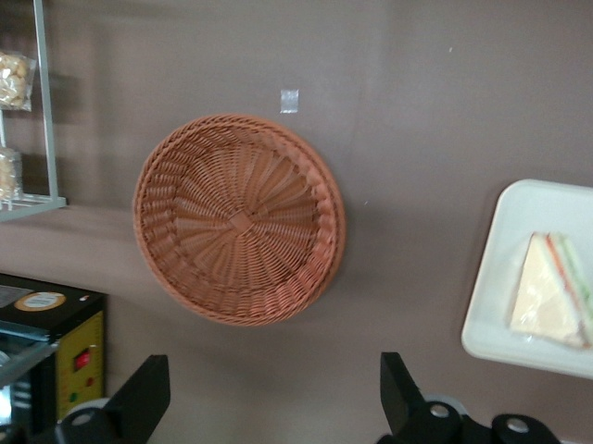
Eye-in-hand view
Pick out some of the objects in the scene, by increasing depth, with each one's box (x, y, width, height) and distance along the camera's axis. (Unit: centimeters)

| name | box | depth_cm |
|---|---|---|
| clear snack bag | [0, 146, 22, 59] | 45.5 |
| white tray | [461, 179, 132, 199] | 48.4 |
| black yellow electronic device | [0, 274, 106, 159] | 48.6 |
| brown wicker basket | [133, 115, 213, 211] | 52.4 |
| gray metal rack | [0, 0, 67, 221] | 53.7 |

